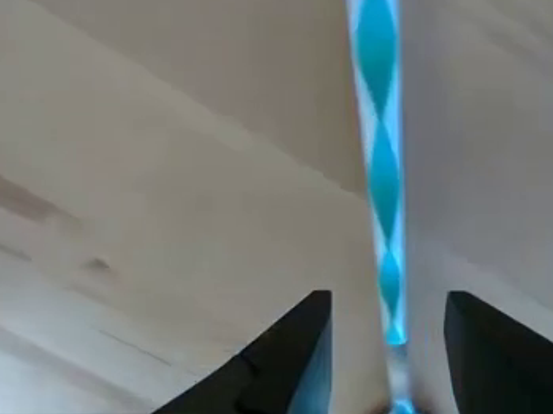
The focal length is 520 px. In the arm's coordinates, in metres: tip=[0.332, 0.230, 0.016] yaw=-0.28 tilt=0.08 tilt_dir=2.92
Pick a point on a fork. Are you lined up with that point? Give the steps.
Fork: at (381, 176)
Spot straight below the gripper: (399, 270)
Gap right in the picture ≈ -0.005 m
Gap up in the picture ≈ 0.025 m
Picture right, in the arm's axes = (cos(yaw), sin(yaw)) = (cos(-0.28), sin(-0.28)) = (0.961, -0.276)
Picture up, in the arm's axes = (-sin(yaw), cos(yaw)) = (0.276, 0.961)
Move = gap right * picture right + gap up * picture up = -0.005 * (0.961, -0.276) + 0.025 * (0.276, 0.961) = (0.002, 0.025) m
Goal = tip + move = (0.332, 0.230) + (0.002, 0.025) = (0.334, 0.255) m
Distance to move = sqrt(0.002^2 + 0.025^2) = 0.025 m
Lined up (within 0.02 m)? 0.025 >= 0.02, so no
